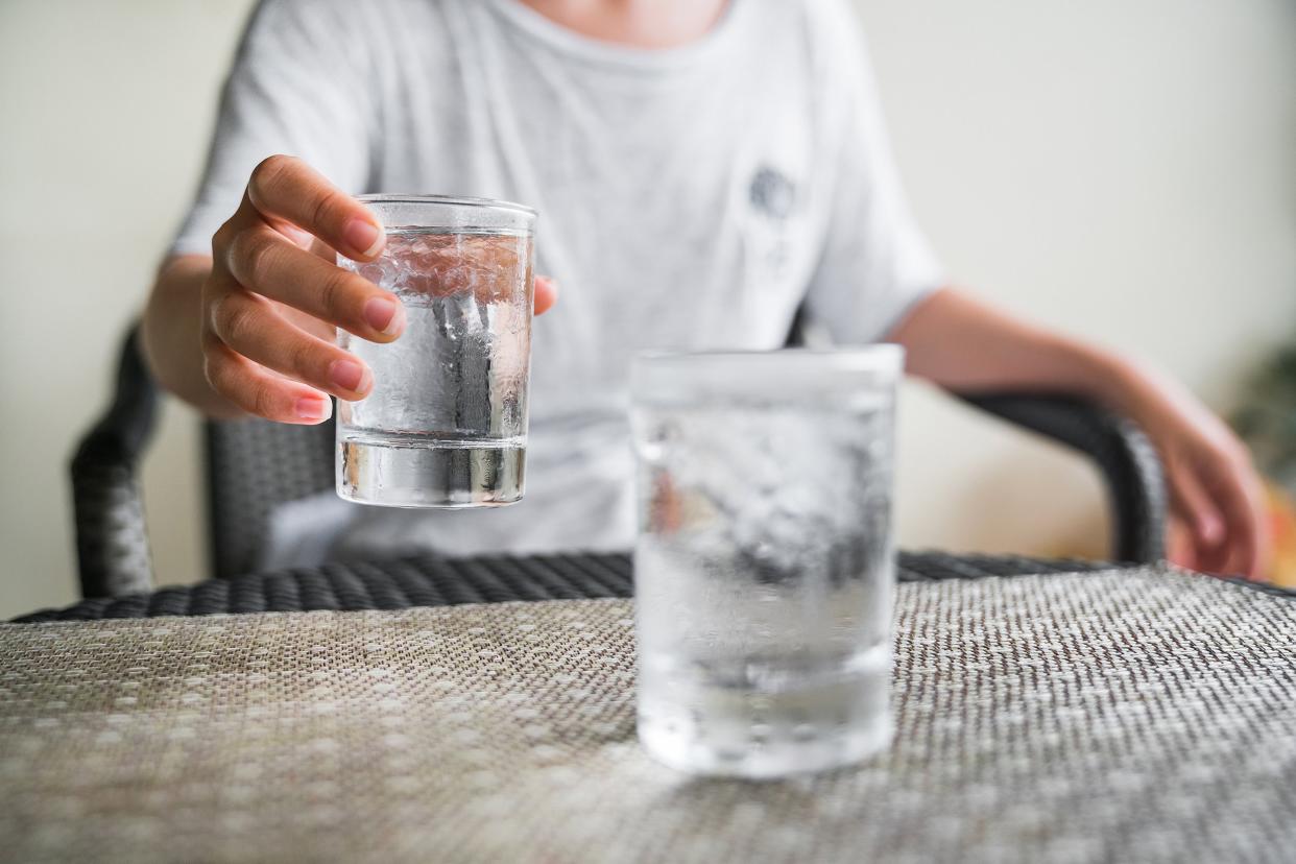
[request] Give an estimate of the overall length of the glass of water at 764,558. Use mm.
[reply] 106 mm
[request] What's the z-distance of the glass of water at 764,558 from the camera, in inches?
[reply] 17.7 in
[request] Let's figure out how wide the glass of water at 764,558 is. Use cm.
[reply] 6.4 cm
